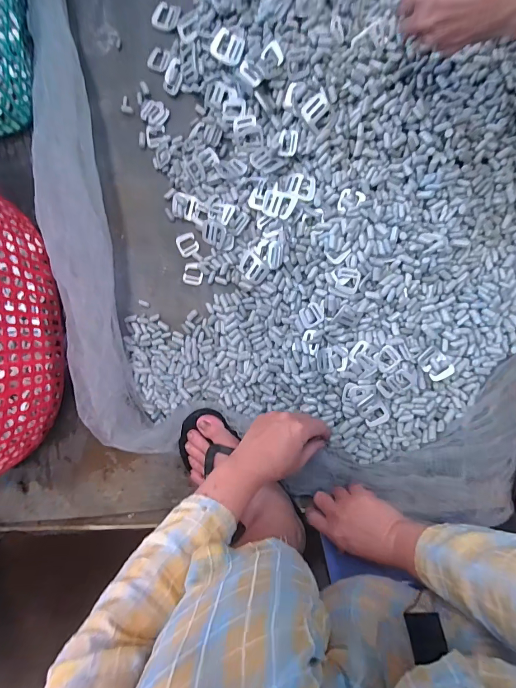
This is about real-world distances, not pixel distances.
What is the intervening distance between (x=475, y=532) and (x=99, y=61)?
2.539 feet

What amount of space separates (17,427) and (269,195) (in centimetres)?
44.3

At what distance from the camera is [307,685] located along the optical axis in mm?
181

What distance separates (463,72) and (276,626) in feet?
1.981

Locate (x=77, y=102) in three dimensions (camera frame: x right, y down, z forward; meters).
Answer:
(-0.251, -0.334, 0.498)

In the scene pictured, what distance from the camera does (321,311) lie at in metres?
0.487

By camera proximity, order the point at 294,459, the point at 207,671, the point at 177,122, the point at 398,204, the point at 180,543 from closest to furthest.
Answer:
1. the point at 207,671
2. the point at 180,543
3. the point at 294,459
4. the point at 398,204
5. the point at 177,122

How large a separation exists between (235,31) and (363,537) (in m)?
0.678

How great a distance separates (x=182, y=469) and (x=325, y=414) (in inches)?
8.95

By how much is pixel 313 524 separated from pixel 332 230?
38.5 centimetres

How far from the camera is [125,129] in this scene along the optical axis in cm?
54.3

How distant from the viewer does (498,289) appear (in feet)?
1.533

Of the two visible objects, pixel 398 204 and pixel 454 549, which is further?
pixel 398 204

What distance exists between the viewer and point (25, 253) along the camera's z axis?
0.487 m

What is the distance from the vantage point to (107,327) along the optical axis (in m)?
0.477

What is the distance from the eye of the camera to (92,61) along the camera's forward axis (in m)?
0.541

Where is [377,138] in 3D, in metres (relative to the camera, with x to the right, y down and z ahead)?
(0.153, -0.263, 0.459)

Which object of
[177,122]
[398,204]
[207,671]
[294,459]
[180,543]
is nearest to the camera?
[207,671]

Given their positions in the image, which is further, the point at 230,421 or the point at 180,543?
the point at 230,421

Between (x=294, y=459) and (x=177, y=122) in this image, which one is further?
(x=177, y=122)

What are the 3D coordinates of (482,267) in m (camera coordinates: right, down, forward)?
(0.294, -0.100, 0.471)

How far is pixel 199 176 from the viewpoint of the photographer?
0.508 metres

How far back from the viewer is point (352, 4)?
1.543ft
